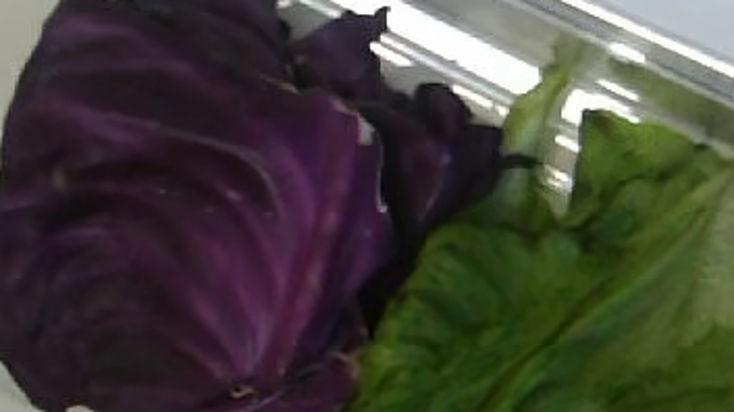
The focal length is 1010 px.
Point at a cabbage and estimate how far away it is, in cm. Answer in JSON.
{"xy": [190, 238], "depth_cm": 20.1}
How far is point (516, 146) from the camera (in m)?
0.21
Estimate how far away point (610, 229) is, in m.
0.20
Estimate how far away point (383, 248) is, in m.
0.19
